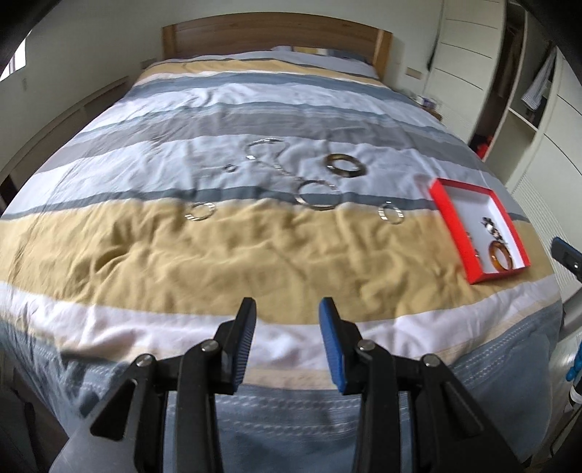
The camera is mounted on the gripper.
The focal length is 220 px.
Not the pixel distance, the real one: how far is the spot at (233,173) from the spot at (310,262)? Tell me briefly. -> About 19.6 cm.
the depth at the spot at (287,198)? Tell me briefly. -> Close to 31.6 cm.
How far into the scene is the spot at (310,262), counting from the camera? Tell me briefly. -> 25.1 cm from the camera.
For this image, determine the depth of the spot at (333,227). Tell me briefly. -> Roughly 29.1 cm from the viewpoint.
